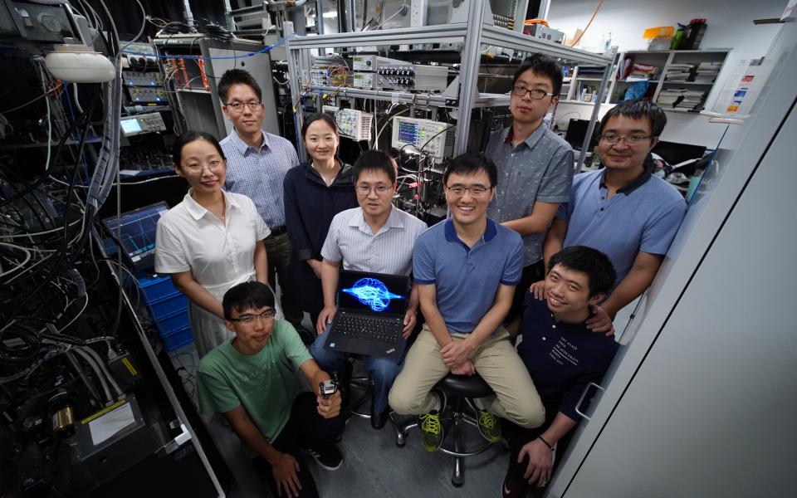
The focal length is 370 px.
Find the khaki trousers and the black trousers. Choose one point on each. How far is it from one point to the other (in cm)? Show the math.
Khaki trousers: at (486, 366), depth ~ 146.4 cm
Black trousers: at (524, 288), depth ~ 184.0 cm
Offset in the image plane ~ 38.0 cm
Depth offset = 184.0 - 146.4 = 37.6 cm
Distance = sqrt(offset in the image plane**2 + depth offset**2) = sqrt(38.0**2 + 37.6**2) = 53.5 cm
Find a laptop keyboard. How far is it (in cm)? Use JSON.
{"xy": [369, 327], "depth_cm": 152.9}
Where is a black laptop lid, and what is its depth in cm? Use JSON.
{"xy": [373, 293], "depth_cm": 152.4}
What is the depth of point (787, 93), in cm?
66.4
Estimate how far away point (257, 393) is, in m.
1.407
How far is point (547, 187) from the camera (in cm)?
157.3
